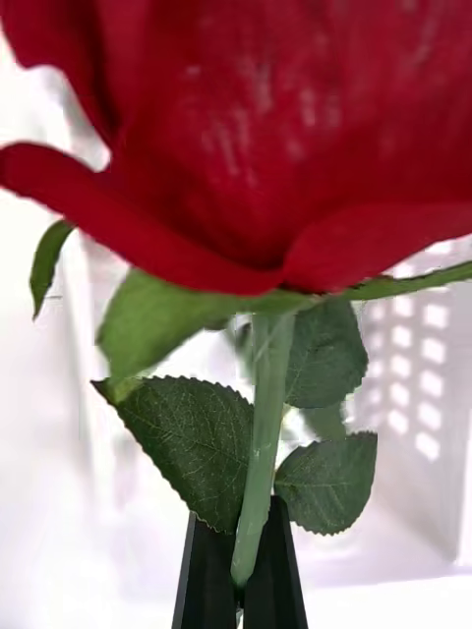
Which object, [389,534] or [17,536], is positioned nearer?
[389,534]

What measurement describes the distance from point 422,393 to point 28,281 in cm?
32.0

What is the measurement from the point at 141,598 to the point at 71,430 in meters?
0.192

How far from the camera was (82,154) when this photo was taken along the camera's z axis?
0.957 feet

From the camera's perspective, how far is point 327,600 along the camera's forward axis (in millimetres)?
395

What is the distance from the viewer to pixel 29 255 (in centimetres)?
30.9

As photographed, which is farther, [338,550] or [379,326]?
[379,326]

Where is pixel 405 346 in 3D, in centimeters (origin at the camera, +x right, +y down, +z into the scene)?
(13.8, 2.4, 30.4)

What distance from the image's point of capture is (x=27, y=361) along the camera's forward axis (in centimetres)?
32.7

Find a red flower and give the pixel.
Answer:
(265, 127)

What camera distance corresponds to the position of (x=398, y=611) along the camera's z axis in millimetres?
402

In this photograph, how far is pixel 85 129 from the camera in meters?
0.289

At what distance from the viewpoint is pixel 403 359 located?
12.13 inches

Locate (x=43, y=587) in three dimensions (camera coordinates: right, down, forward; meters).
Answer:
(-0.183, 0.266, 0.374)

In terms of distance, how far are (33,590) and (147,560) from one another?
115 millimetres

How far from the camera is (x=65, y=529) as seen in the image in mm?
362

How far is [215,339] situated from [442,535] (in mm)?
214

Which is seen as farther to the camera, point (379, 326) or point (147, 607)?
point (147, 607)
